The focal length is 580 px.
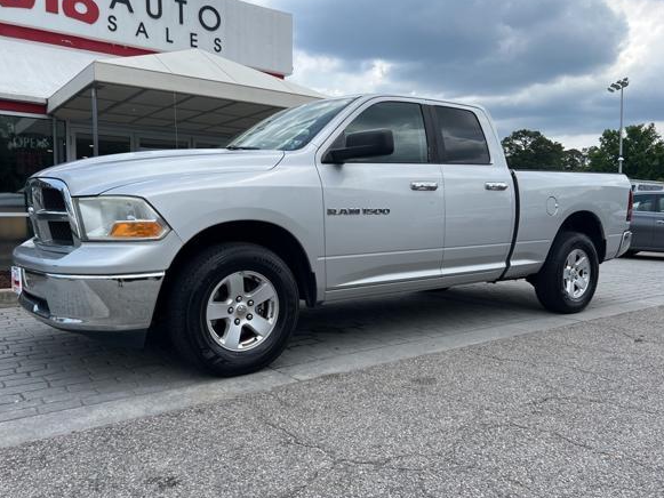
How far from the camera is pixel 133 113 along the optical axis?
10531 mm

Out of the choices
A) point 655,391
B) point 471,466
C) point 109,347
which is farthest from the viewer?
point 109,347

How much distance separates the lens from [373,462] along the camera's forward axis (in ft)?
8.87

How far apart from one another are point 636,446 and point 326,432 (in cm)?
156

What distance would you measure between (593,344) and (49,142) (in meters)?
9.41

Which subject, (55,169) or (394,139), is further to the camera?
(394,139)

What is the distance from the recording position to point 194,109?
10.2 metres

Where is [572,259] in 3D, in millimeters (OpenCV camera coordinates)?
(2503, 113, 6066)

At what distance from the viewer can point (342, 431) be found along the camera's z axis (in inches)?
120

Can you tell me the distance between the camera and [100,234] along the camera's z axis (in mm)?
3417

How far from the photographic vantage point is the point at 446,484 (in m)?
2.50

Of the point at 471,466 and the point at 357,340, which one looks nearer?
the point at 471,466

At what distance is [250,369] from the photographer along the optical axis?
3.89m

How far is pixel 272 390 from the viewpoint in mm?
3664

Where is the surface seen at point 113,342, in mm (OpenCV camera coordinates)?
(-1336, 570, 3537)

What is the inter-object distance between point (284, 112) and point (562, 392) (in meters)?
3.26

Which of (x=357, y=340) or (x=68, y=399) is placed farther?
(x=357, y=340)

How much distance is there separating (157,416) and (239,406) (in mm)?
460

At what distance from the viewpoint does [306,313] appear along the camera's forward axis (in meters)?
6.03

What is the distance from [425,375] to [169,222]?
2.00 metres

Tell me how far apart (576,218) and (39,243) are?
5.17 metres

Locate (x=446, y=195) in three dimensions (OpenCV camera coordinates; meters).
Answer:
(0.95, -0.44, 4.83)

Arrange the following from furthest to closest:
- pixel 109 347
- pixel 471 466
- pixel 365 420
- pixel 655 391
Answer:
pixel 109 347, pixel 655 391, pixel 365 420, pixel 471 466
